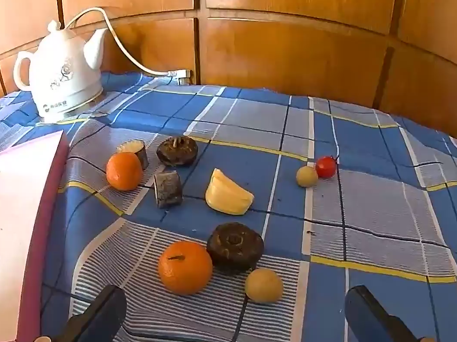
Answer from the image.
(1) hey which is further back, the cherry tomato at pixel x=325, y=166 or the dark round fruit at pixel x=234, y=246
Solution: the cherry tomato
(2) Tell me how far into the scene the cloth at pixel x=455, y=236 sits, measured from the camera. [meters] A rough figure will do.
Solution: around 0.24 meters
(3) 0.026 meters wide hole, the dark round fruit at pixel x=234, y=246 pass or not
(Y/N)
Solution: N
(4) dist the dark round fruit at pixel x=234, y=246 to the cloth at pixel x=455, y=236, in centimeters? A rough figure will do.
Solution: around 27 centimeters
